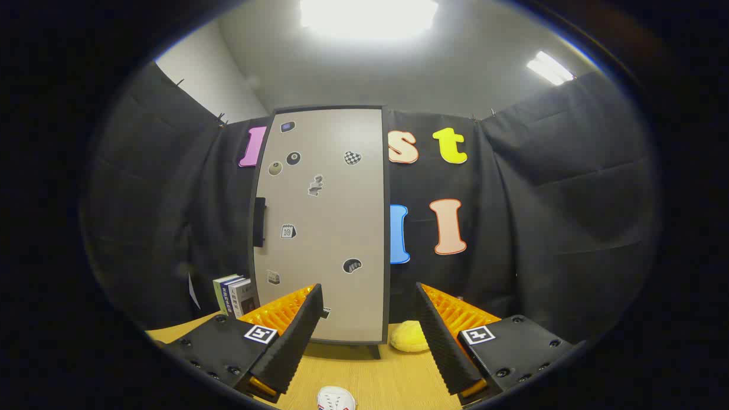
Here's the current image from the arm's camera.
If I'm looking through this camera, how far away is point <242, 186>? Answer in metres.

About 0.996 m

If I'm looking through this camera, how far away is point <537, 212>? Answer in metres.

About 0.694 m

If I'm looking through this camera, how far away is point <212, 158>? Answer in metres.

About 0.991 m

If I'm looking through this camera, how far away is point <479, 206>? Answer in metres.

About 0.945 m

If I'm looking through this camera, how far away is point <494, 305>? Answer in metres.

About 0.797 m

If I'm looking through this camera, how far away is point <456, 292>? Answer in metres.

About 0.914 m

